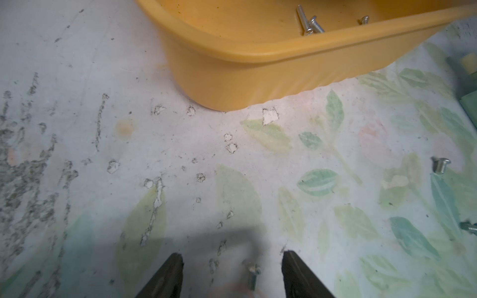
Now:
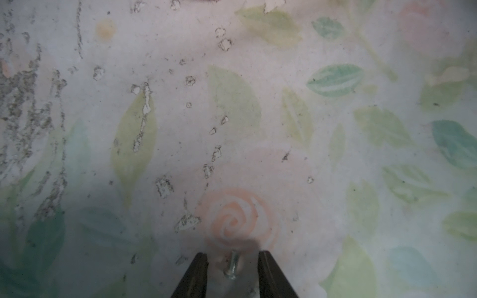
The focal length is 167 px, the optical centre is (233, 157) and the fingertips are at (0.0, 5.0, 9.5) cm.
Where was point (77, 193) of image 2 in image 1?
[70, 296]
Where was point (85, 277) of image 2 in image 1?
out of view
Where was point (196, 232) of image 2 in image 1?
out of view
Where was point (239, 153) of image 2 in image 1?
[243, 247]
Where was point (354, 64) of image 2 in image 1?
[331, 170]
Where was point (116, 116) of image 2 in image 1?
[125, 209]
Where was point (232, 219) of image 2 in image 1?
out of view
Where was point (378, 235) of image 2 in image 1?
out of view
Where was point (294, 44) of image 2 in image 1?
[286, 151]
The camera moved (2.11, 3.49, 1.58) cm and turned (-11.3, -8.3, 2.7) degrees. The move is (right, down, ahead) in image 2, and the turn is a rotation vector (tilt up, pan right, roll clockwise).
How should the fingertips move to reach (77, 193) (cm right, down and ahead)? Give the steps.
Match in image 1: (70, 296)
Lens distortion: small
Corrected for the turn = (70, 296) rotated by (11.3, 8.3, -2.7) degrees = (131, 242)
Parallax in x = 131 - 77 = 54 px
Pixels from centre = 131 - 233 = -102 px
Depth = (focal length * move right - pixels from centre * move ahead) / parallax = (167 * 2.11 - (-102) * 1.58) / 54 = (352.37 - (-161.16)) / 54 = 513.53 / 54 = 9.5 cm
Right of the camera ≈ -8.9 cm
Down from the camera ≈ 1.9 cm
From the fingertips = (right, down, depth) - fingertips = (-8.9, 1.9, 9.5) - (0.0, 5.0, 9.5) = (-8.9, -3.1, 0.0) cm
Is that point where the fingertips would close? no
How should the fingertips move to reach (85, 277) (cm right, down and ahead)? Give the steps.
Match in image 1: out of view, so can't triangulate
Estimated depth ≈ 9.3 cm
Right of the camera ≈ -8.3 cm
Down from the camera ≈ 6.3 cm
From the fingertips = (right, down, depth) - fingertips = (-8.3, 6.3, 9.3) - (0.0, 5.0, 9.5) = (-8.3, 1.3, -0.2) cm
Is that point where the fingertips would close? no
